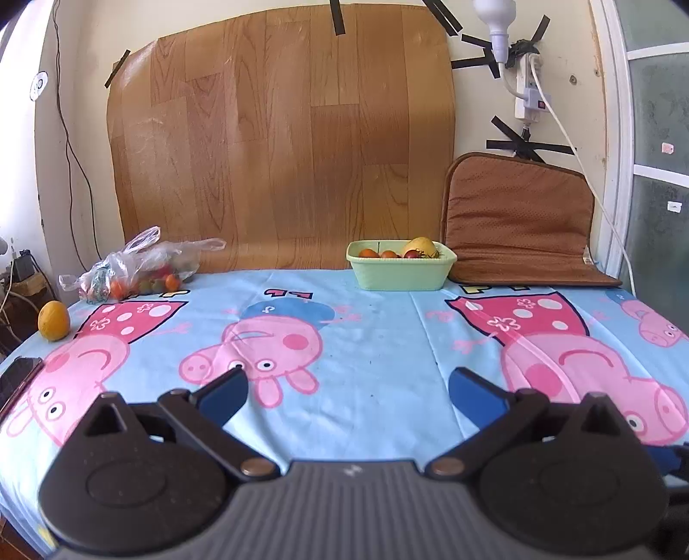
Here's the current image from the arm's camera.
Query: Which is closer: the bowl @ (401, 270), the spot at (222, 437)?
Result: Going with the spot at (222, 437).
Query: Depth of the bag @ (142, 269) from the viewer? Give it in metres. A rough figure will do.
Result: The camera is 0.49 m from the bag @ (142, 269).
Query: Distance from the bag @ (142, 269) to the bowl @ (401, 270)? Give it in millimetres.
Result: Best guess: 456 mm.
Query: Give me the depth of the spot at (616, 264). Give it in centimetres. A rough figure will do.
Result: It's 56 cm away.
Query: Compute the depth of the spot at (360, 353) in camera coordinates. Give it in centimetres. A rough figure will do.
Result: Somewhere near 34 cm.
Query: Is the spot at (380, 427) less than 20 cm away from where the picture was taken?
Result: nope
